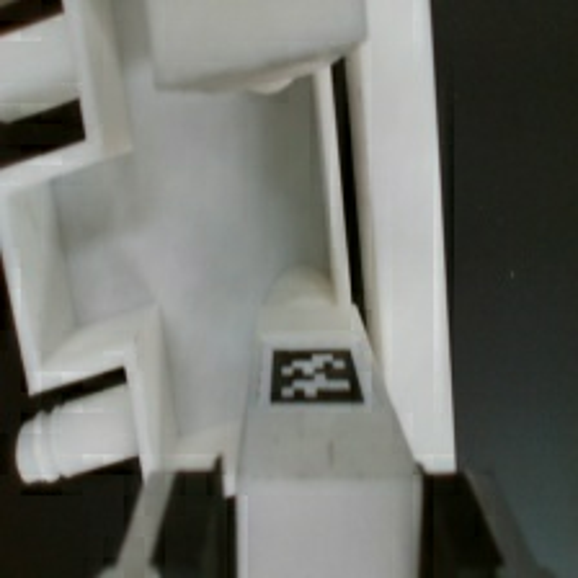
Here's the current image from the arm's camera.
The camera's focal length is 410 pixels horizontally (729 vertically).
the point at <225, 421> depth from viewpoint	159 millimeters
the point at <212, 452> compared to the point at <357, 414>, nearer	the point at <357, 414>
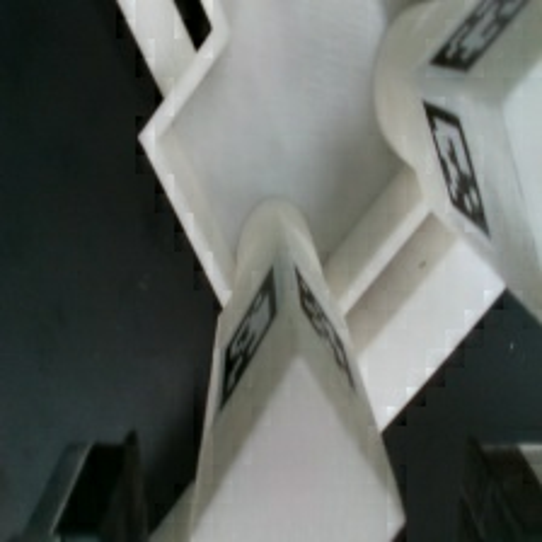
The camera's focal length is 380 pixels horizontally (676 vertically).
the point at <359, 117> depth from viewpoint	153 millimeters
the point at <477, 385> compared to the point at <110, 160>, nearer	the point at <110, 160>
